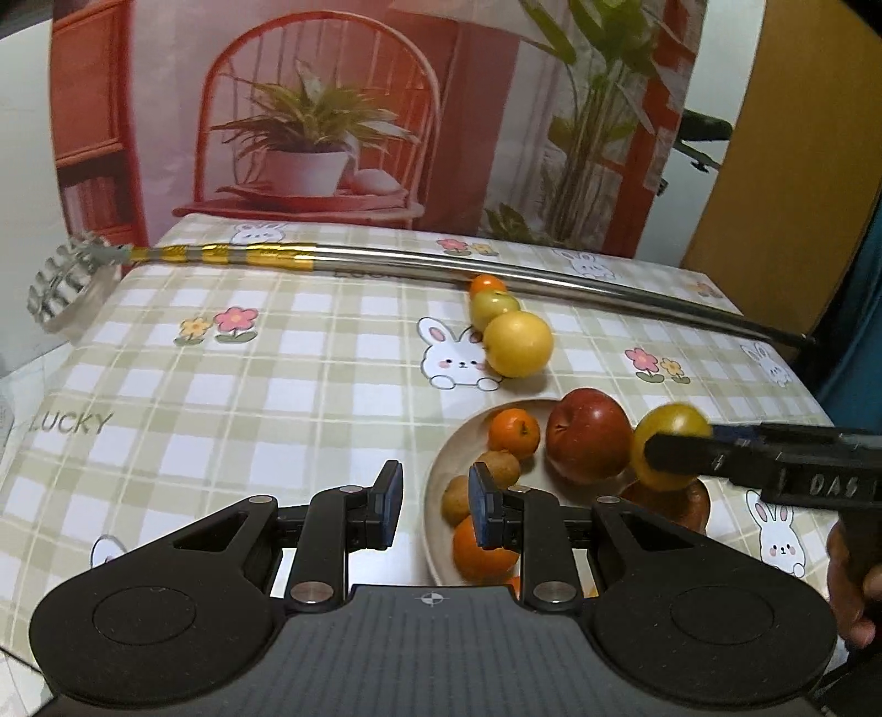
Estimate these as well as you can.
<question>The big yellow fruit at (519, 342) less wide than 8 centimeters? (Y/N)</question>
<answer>Y</answer>
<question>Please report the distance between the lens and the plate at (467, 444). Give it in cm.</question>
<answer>Approx. 26.3 centimeters</answer>
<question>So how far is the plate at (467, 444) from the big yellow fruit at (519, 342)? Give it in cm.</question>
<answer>Approx. 9.9 centimeters</answer>
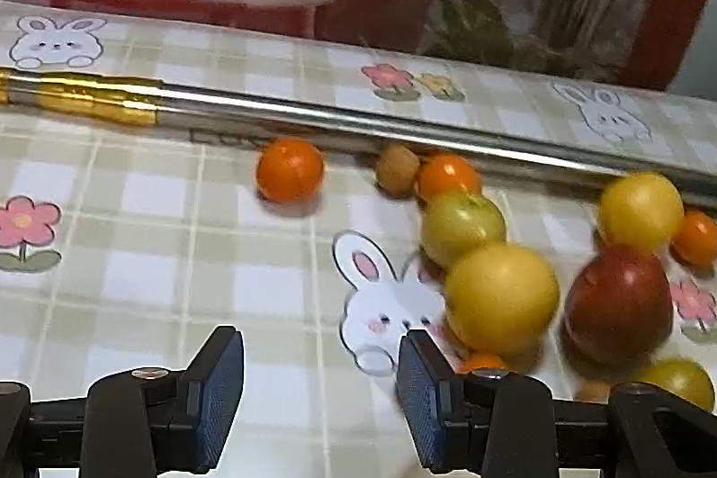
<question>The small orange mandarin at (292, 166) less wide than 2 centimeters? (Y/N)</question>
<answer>N</answer>
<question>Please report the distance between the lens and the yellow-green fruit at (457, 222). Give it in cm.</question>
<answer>Approx. 35.0 centimeters</answer>
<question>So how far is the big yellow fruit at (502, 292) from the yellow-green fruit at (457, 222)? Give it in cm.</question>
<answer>Approx. 5.6 centimeters</answer>
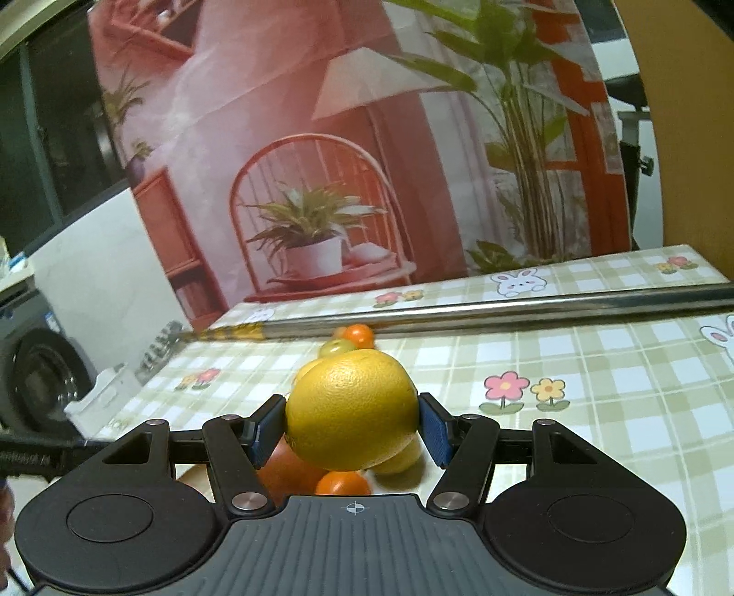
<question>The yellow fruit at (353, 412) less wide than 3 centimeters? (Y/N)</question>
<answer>N</answer>
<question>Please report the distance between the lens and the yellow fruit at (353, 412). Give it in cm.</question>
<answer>Approx. 11.7 centimeters</answer>
